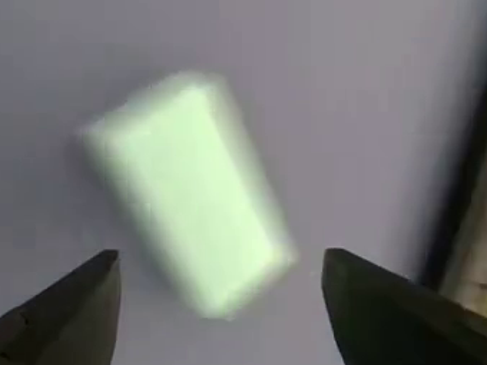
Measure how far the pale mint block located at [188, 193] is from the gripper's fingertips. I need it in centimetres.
2.0 centimeters

